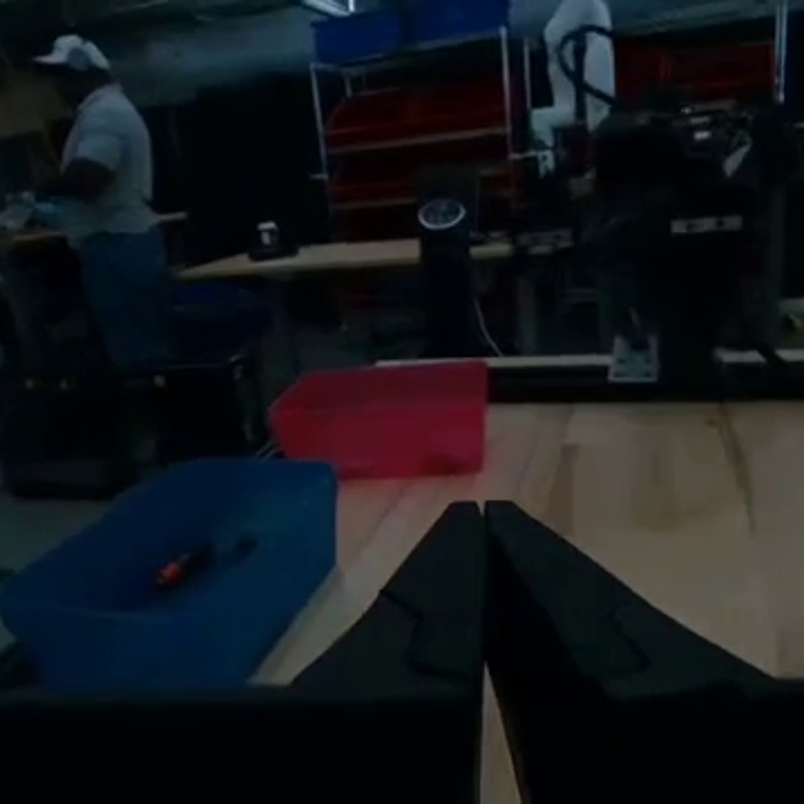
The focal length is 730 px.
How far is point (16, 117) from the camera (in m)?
4.671
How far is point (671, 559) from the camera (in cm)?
45.6
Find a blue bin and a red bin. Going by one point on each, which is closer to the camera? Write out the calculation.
Blue bin: pixel (112, 637), depth ≈ 34.2 cm
Red bin: pixel (389, 423), depth ≈ 59.9 cm
Compare the depths: 34.2 < 59.9
Closer: blue bin
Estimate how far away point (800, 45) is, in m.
3.294
